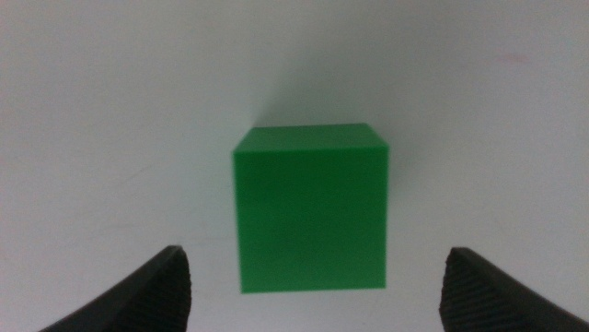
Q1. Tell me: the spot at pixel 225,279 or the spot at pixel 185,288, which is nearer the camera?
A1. the spot at pixel 185,288

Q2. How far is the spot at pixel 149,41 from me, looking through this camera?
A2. approx. 17.0 centimetres

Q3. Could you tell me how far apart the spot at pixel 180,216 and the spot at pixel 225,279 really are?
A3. approx. 3.6 centimetres

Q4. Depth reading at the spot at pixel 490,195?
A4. approx. 18.4 centimetres

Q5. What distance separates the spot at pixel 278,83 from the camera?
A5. approx. 17.4 centimetres

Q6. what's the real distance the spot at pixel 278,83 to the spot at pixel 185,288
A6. approx. 9.3 centimetres

